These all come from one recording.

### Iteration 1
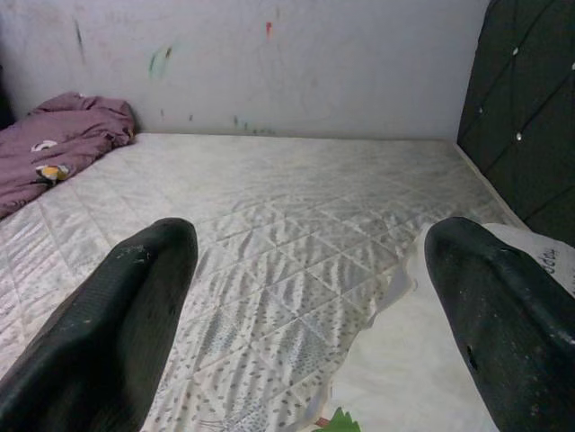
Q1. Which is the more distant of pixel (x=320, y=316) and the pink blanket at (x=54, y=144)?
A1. The pink blanket at (x=54, y=144) is more distant.


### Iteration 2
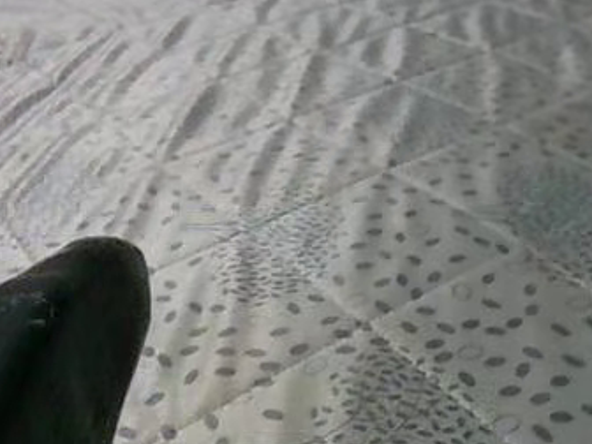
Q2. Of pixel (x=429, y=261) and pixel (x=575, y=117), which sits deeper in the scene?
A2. I'd go with pixel (x=575, y=117).

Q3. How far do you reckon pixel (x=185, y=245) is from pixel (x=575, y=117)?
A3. 267 millimetres

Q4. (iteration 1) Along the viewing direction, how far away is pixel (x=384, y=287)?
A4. Around 672 millimetres.

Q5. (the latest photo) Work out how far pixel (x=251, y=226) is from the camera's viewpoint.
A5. I'd say 385 millimetres.

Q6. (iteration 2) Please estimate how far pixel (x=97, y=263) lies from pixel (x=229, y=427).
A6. Around 195 millimetres.

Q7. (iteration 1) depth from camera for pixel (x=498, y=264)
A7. Close to 71 millimetres.

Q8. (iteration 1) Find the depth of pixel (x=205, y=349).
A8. Close to 556 millimetres.

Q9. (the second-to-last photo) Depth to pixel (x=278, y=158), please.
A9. I'd estimate 1190 millimetres.

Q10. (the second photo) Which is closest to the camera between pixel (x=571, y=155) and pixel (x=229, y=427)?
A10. Looks like pixel (x=229, y=427).

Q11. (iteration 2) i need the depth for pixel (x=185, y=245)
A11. 375 millimetres from the camera.

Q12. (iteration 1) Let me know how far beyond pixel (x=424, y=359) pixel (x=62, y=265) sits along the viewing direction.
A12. 373 millimetres behind.

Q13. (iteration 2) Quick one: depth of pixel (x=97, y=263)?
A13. Looks like 90 millimetres.

